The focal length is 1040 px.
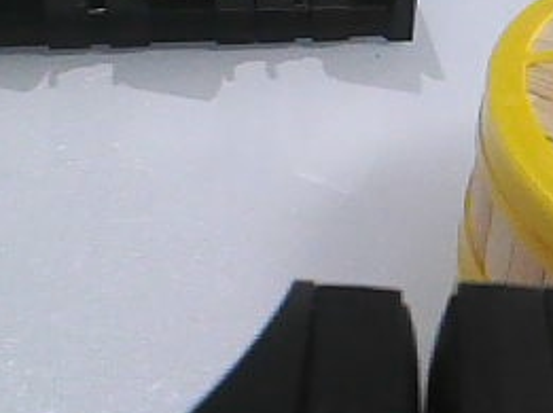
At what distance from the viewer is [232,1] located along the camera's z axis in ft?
2.06

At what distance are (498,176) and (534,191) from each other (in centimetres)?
2.4

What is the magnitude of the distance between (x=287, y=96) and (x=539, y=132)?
27.5 centimetres

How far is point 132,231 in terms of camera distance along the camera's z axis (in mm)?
513

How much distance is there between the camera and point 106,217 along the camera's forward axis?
1.708 feet

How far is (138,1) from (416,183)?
20.7cm

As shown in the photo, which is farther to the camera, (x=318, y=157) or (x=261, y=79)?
(x=261, y=79)

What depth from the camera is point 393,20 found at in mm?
635

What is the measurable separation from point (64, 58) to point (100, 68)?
0.02m

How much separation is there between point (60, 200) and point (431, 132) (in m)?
0.20

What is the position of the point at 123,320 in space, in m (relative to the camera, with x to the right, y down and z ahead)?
(-0.064, 0.049, 0.468)

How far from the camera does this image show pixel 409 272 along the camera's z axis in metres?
0.49

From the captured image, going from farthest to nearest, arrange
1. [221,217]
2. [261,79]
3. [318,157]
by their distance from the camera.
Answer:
[261,79], [318,157], [221,217]

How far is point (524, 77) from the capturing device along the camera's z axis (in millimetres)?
362

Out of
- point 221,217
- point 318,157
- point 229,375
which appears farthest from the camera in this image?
point 318,157

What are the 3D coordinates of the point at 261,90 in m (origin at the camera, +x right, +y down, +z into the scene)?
(-0.009, -0.067, 0.603)

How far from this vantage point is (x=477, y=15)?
66.8cm

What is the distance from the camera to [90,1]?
2.063 ft

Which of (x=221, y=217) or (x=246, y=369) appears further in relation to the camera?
(x=221, y=217)

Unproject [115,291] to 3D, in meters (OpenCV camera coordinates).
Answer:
(-0.070, 0.037, 0.482)

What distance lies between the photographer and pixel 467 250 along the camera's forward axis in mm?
395

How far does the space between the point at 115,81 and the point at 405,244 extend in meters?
0.21

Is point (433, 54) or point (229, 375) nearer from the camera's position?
point (229, 375)
